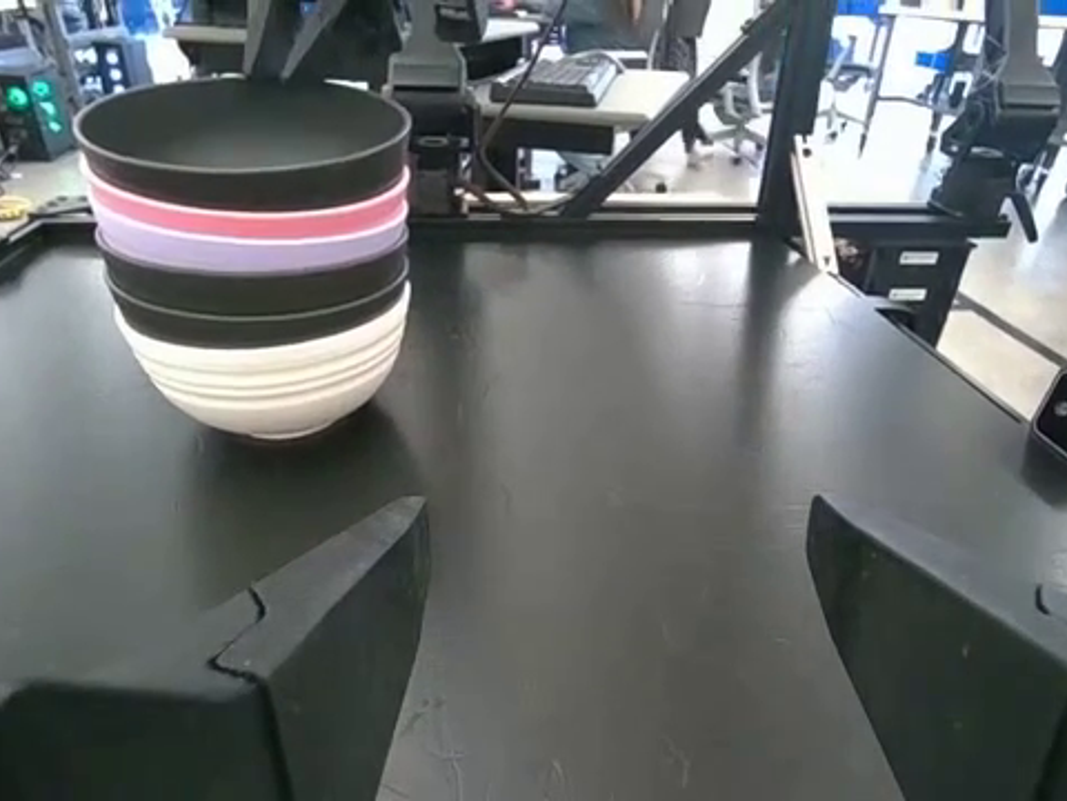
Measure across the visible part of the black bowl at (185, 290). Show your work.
Physical size ≈ 13.4 cm
Opposite edges: (107, 272), (402, 277)
Size in the image = sqrt((402 - 107)^2 + (277 - 272)^2) = 295 px
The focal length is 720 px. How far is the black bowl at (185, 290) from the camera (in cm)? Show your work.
Depth = focal length * physical size / size in the image = 720 * 13.4 / 295 = 32.7 cm
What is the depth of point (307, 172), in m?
0.306
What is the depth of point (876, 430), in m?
0.430
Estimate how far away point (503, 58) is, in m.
1.375
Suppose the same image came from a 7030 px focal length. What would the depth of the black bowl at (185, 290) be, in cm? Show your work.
Depth = focal length * physical size / size in the image = 7030 * 13.4 / 295 = 319.3 cm
